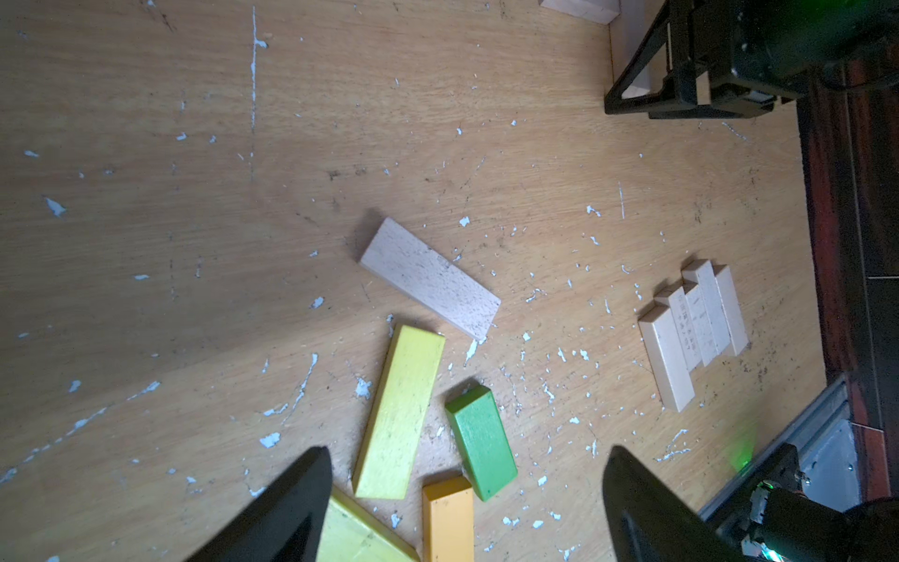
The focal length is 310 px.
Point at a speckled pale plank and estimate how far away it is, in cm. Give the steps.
Pixel: (431, 277)
Edge pixels: (372, 239), (493, 318)
Size in the image = √((493 − 372)² + (318 − 239)²) = 145 px
True size ≈ 8.9 cm
Distance from the camera = focal length × true size / size in the image = 310 × 8.9 / 145 = 19.0 cm
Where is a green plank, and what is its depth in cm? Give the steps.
Pixel: (481, 443)
Edge pixels: (458, 451), (505, 434)
Size in the image = √((505 − 458)² + (451 − 434)²) = 50 px
True size ≈ 3.2 cm
Distance from the camera = focal length × true size / size in the image = 310 × 3.2 / 50 = 19.8 cm
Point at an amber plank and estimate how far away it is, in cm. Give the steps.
Pixel: (448, 521)
Edge pixels: (422, 518), (474, 518)
Size in the image = 474 − 422 = 52 px
True size ≈ 3.3 cm
Distance from the camera = focal length × true size / size in the image = 310 × 3.3 / 52 = 19.7 cm
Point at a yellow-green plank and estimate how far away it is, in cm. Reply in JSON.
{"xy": [399, 413], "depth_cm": 17.9}
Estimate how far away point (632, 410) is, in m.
0.286
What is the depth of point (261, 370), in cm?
16.2
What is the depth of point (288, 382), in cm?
16.7
